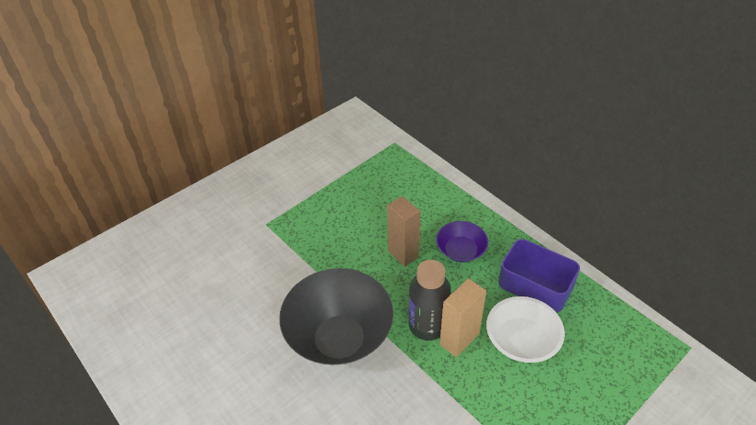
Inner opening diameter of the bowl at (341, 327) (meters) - 0.12 metres
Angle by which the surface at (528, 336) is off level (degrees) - 0 degrees
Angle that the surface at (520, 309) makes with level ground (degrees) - 59 degrees
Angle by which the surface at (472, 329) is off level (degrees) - 90 degrees
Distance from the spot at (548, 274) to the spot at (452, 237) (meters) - 0.13 metres
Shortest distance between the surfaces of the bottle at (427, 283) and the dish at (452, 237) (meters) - 0.07 metres
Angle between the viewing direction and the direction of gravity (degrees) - 43 degrees
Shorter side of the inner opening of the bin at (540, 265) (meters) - 0.05 metres
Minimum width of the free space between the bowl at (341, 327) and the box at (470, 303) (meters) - 0.05 metres
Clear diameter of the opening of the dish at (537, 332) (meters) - 0.08 metres
